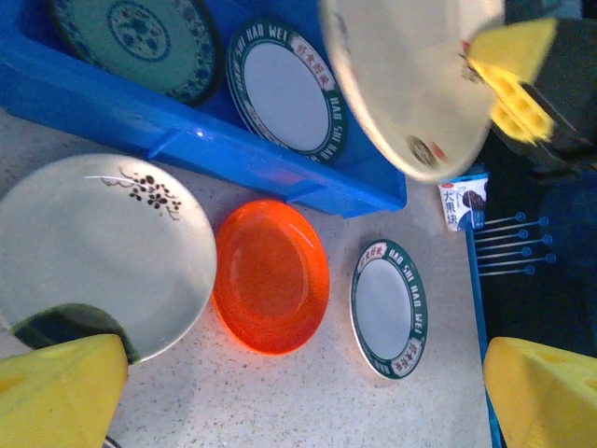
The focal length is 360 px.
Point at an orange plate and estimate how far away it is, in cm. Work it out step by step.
Position in the image: (272, 279)
Edges: (271, 201), (271, 354)
Apparent span = 354 − 201 = 153 px
Physical span ≈ 14.7 cm
Depth = focal length × physical span / apparent span = 360 × 14.7 / 153 = 34.6 cm
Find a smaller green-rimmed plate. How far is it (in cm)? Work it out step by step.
Position in the image: (388, 303)
Edges: (377, 241), (400, 378)
Apparent span = √((400 − 377)² + (378 − 241)²) = 139 px
Physical span ≈ 17.8 cm
Depth = focal length × physical span / apparent span = 360 × 17.8 / 139 = 46.1 cm
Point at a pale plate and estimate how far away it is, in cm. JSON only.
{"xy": [160, 44], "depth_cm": 32.3}
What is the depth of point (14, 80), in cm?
20.0
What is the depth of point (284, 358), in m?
0.364
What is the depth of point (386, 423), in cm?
45.2
